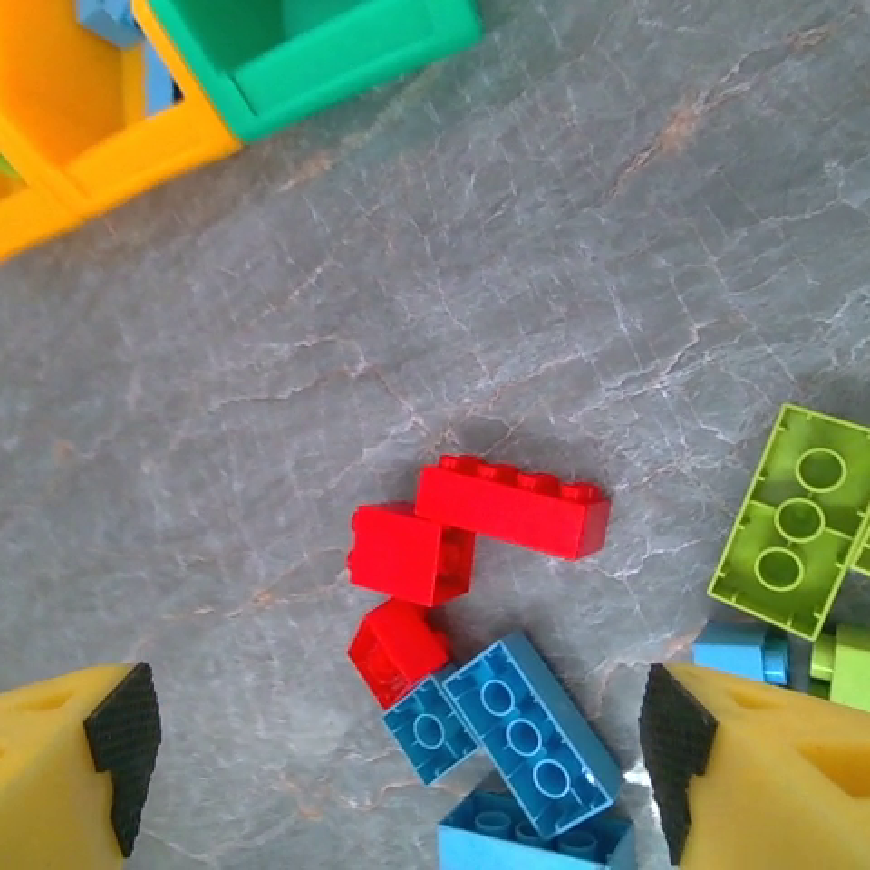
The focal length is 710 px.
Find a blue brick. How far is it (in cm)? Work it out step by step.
Position in the image: (559, 769)
Edges: (495, 762), (575, 709)
Apparent size = sqrt((575 - 495)^2 + (762 - 709)^2) = 96 px
Real size: about 3.5 cm
Distance from the camera = focal length * real size / apparent size = 710 * 3.5 / 96 = 25.9 cm
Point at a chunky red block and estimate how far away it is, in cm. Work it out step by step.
Position in the image: (535, 512)
Edges: (418, 484), (606, 527)
Apparent size = sqrt((606 - 418)^2 + (527 - 484)^2) = 193 px
Real size: about 6.9 cm
Distance from the camera = focal length * real size / apparent size = 710 * 6.9 / 193 = 25.4 cm
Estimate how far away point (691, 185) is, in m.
0.25
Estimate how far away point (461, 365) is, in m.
0.29
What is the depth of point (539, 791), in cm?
25.3
